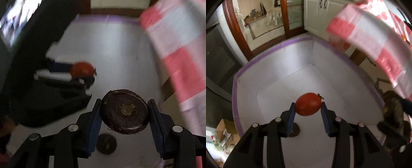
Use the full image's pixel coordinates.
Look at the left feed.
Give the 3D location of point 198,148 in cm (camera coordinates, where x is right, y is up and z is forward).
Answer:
(5.4, -4.1, 5.8)

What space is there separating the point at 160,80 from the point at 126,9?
147.4 centimetres

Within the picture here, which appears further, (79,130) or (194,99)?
(194,99)

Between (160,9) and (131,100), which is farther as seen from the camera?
(160,9)

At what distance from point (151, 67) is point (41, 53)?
206 millimetres

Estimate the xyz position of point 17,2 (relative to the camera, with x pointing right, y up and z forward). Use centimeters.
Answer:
(-8.6, 7.3, 9.3)

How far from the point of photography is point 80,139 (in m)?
0.078

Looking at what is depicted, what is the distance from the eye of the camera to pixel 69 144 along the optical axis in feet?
0.227

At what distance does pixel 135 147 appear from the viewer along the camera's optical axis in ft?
0.798

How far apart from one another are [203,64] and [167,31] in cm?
6.8

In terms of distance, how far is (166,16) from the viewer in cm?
15.6

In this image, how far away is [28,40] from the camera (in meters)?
0.072

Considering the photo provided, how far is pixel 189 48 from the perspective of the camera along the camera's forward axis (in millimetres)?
126

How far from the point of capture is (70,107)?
11.6cm

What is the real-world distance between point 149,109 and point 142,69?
0.213 m

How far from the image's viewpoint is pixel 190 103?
119 millimetres

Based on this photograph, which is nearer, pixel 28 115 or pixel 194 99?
pixel 28 115
